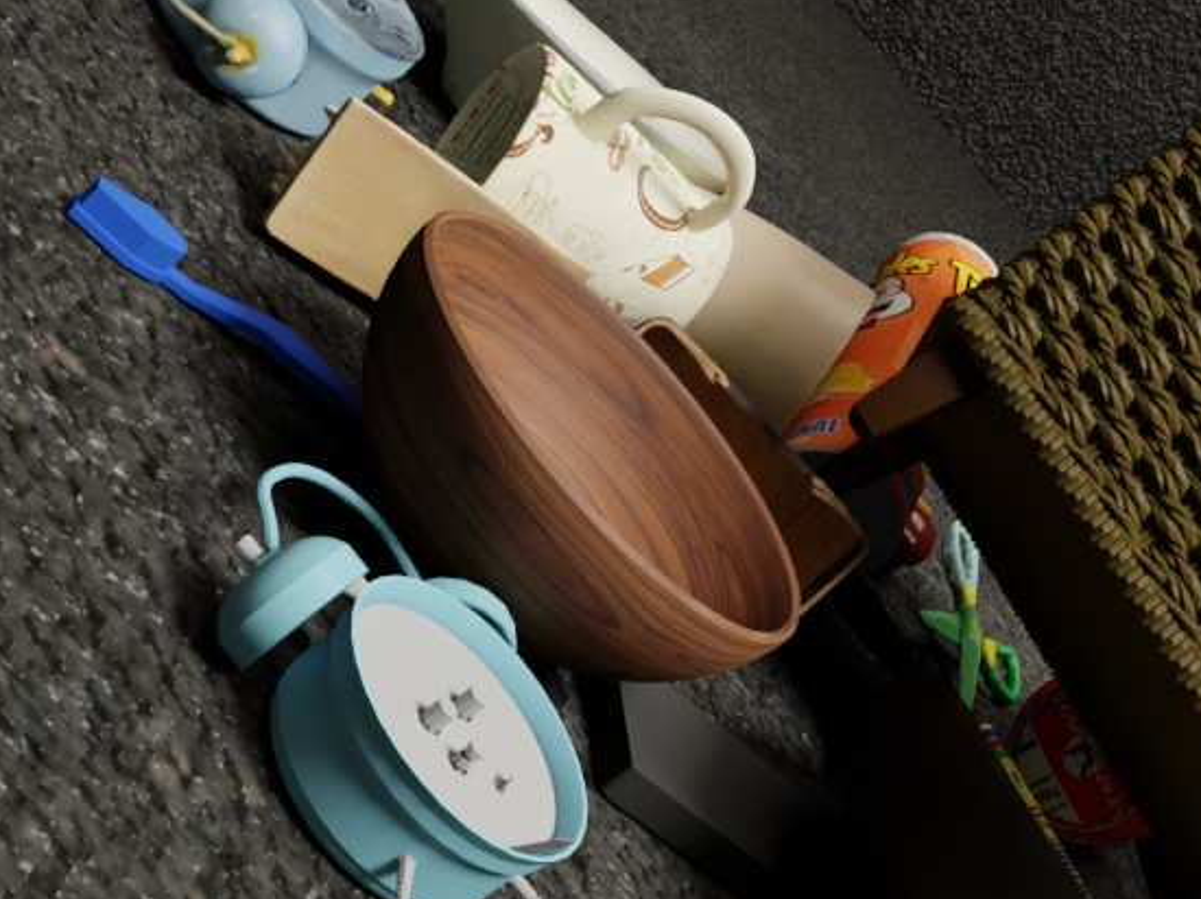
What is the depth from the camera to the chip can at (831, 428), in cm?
88.3
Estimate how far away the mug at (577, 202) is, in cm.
72.0
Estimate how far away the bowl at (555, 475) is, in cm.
54.8
